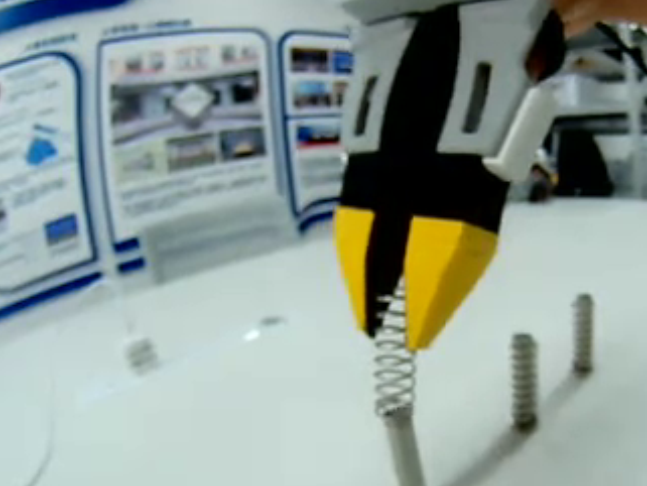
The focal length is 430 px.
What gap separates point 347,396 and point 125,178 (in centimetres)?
199.2

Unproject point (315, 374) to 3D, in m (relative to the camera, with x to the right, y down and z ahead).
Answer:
(-0.009, 0.106, 0.343)

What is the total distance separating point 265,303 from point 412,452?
18.68 inches

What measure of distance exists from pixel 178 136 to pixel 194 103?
184 millimetres

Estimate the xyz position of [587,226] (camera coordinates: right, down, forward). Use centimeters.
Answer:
(58.7, -5.5, 83.7)

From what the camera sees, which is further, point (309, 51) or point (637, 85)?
point (309, 51)

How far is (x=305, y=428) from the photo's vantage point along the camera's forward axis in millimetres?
263

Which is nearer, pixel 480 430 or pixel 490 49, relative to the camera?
pixel 490 49

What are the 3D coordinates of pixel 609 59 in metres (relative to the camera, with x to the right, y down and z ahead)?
(1.886, -1.442, 2.380)

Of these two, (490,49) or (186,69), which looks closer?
(490,49)

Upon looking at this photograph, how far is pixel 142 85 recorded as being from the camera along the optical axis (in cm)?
195.1

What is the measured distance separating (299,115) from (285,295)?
6.420 ft

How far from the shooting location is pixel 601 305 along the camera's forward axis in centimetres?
36.5

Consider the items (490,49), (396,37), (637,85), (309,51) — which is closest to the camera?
(490,49)

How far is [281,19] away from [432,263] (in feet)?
8.358

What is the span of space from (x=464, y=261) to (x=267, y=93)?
2.362 metres

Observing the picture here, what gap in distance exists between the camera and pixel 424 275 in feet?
0.436

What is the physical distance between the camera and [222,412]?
0.307 meters

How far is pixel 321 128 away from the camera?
2491mm

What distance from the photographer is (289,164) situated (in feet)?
7.894

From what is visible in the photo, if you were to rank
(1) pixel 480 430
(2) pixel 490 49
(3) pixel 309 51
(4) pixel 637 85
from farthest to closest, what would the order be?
(3) pixel 309 51 > (4) pixel 637 85 > (1) pixel 480 430 > (2) pixel 490 49

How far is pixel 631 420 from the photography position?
0.596 feet

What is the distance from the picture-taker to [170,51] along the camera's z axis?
2.002 m
